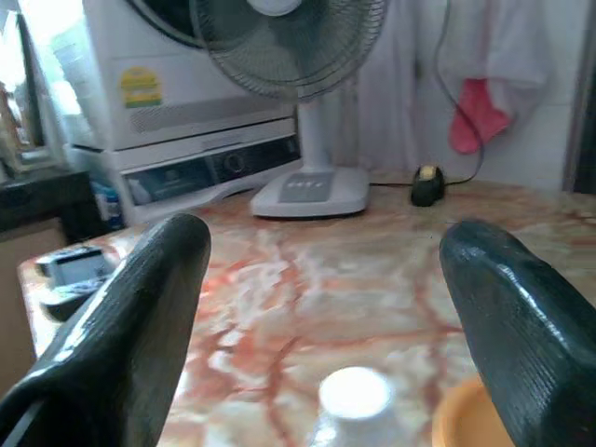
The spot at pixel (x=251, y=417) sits 12.5 inches from the camera.
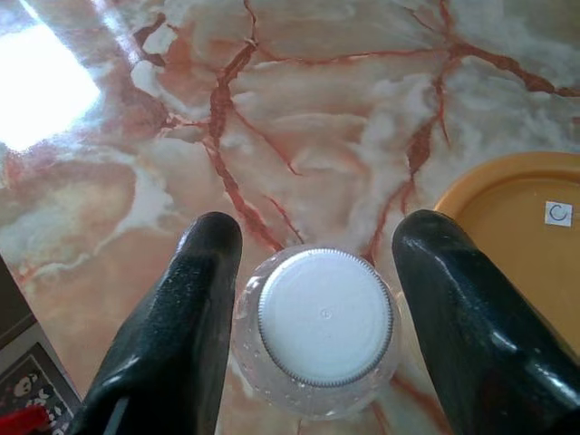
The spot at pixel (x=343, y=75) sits 10.7 inches from the camera.
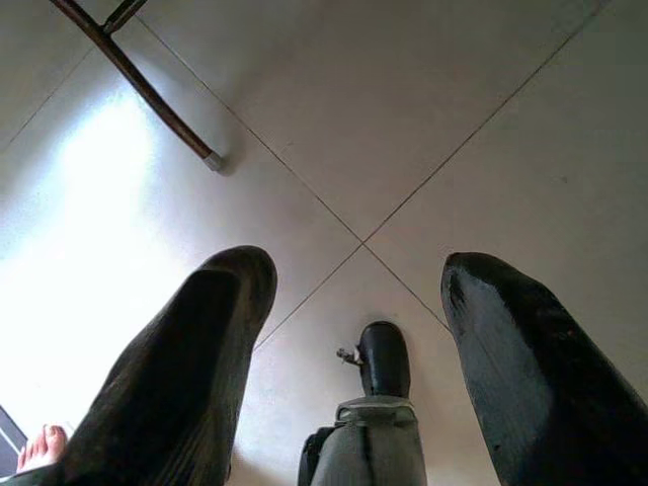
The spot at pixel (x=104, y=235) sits 27.6 inches from the camera.
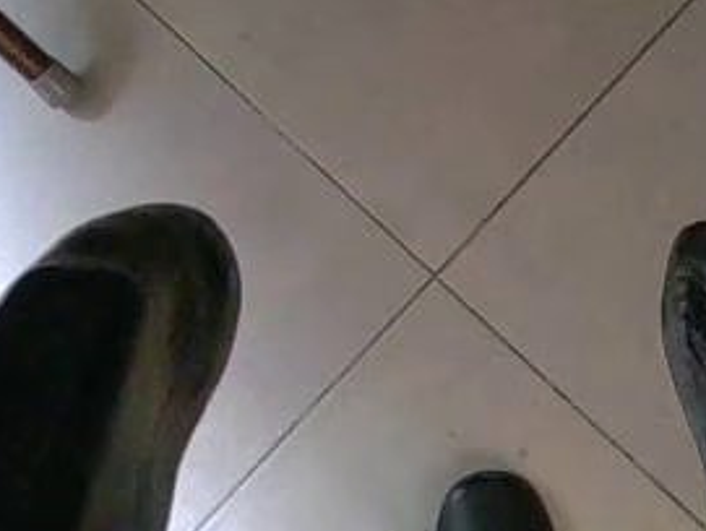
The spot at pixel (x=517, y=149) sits 25.3 inches from the camera.
